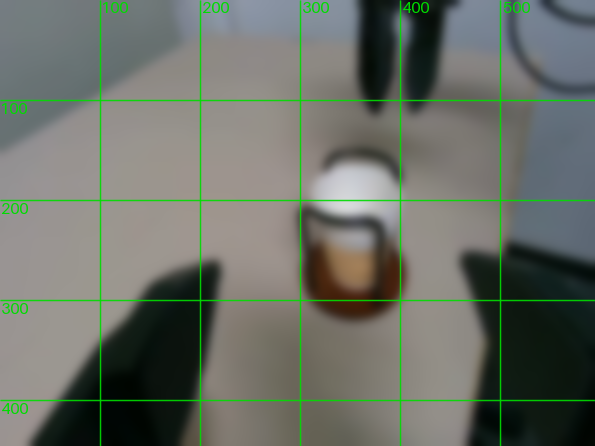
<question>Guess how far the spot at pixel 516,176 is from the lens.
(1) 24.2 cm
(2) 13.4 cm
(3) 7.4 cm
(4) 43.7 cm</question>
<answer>4</answer>
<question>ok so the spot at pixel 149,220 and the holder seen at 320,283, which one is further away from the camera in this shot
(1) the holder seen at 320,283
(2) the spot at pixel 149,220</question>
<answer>2</answer>
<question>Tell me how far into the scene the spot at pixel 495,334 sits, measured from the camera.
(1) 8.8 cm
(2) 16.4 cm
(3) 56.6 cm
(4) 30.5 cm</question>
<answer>1</answer>
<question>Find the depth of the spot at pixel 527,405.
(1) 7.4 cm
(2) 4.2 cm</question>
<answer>1</answer>
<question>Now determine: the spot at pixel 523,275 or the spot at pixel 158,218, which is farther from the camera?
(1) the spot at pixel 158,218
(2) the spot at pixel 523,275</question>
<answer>1</answer>
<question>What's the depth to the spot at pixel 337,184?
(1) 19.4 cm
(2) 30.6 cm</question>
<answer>2</answer>
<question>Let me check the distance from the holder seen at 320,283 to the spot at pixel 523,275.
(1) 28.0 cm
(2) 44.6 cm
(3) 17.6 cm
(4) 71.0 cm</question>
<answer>1</answer>
